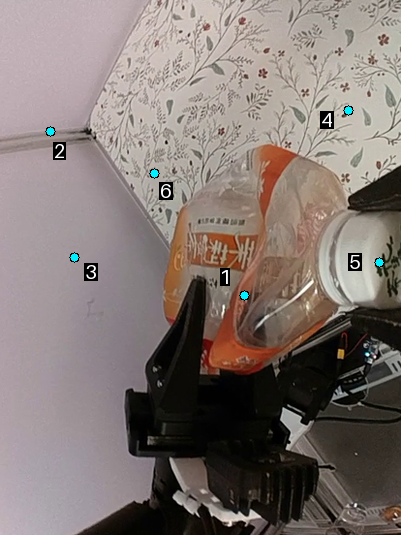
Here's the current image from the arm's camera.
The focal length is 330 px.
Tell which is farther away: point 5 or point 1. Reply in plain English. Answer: Point 1, it's more distant.
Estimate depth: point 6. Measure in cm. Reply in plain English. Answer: About 67.4 centimetres from the camera.
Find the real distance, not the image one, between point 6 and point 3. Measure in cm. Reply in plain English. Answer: Straight line: 23.9 centimetres.
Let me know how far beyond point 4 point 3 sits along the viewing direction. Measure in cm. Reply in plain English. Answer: Point 3 is farther by 23.8 centimetres.
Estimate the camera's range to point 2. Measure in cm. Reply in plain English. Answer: Maybe 73.1 centimetres.
